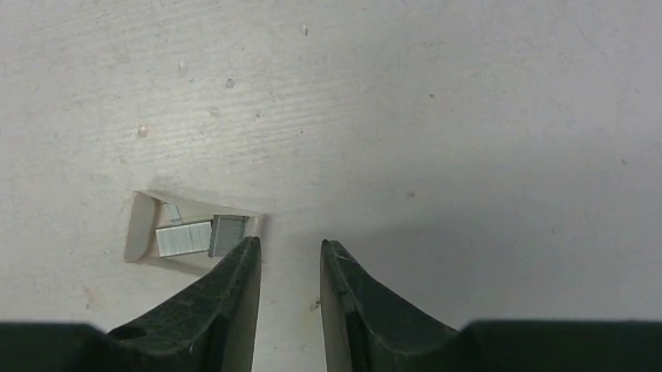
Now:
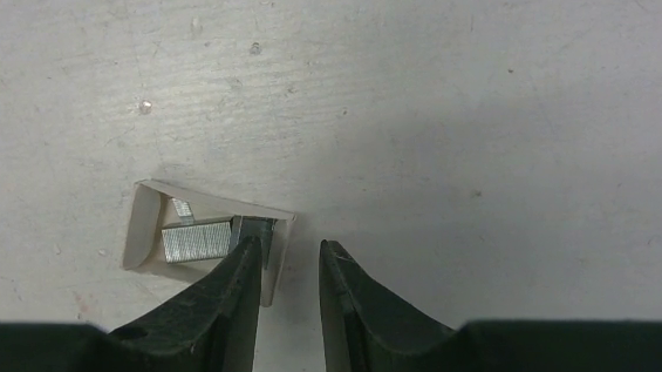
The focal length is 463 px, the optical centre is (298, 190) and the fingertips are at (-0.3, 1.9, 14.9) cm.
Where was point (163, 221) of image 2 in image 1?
[157, 222]
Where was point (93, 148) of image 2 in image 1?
[100, 165]
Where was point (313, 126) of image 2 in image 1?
[277, 143]
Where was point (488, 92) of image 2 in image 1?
[414, 112]
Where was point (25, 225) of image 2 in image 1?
[44, 230]
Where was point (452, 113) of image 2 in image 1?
[387, 130]
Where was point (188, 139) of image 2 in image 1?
[177, 156]
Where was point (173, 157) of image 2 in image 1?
[165, 171]
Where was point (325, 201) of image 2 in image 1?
[288, 203]
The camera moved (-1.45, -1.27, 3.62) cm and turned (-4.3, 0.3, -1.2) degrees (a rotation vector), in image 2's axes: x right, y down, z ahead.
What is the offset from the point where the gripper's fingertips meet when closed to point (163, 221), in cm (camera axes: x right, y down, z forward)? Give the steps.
Match in image 1: (157, 222)
Lens distortion: small
With the camera's turn undone = (157, 222) rotated by (4.3, -0.3, 1.2) degrees = (154, 184)
Shift in y = 184 − 221 = -37 px
Pixels from centre = 184 − 190 = -6 px
Depth = (focal length × move down − pixels from centre × move ahead) / shift = (463 × (-1.27) − (-6) × 3.62) / (-37) = (-588.01 − (-21.72)) / (-37) = -566.29 / (-37) = 15.3 cm
Right of the camera = (x − centre x) × depth / focal length = (163 − 298) × 15.3 / 463 = -4.5 cm
Down from the camera = (y − centre y) × depth / focal length = (221 − 190) × 15.3 / 463 = 1.0 cm
Offset = (right, down, depth) − fingertips = (-4.5, 1.0, 15.3) − (-0.3, 1.9, 14.9) = (-4.2, -0.9, 0.4) cm
Is that point where the fingertips would close? maybe
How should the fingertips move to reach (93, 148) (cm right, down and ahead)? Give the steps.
Match in image 1: (100, 165)
Lens distortion: small
With the camera's turn undone = (100, 165) rotated by (4.3, -0.3, 1.2) degrees = (97, 126)
Shift in y = 126 − 148 = -22 px
Pixels from centre = 126 − 190 = -64 px
Depth = (focal length × move down − pixels from centre × move ahead) / shift = (463 × (-1.27) − (-64) × 3.62) / (-22) = (-588.01 − (-231.68)) / (-22) = -356.33 / (-22) = 16.2 cm
Right of the camera = (x − centre x) × depth / focal length = (93 − 298) × 16.2 / 463 = -7.2 cm
Down from the camera = (y − centre y) × depth / focal length = (148 − 190) × 16.2 / 463 = -1.5 cm
Offset = (right, down, depth) − fingertips = (-7.2, -1.5, 16.2) − (-0.3, 1.9, 14.9) = (-6.9, -3.4, 1.3) cm
Is that point where the fingertips would close? no
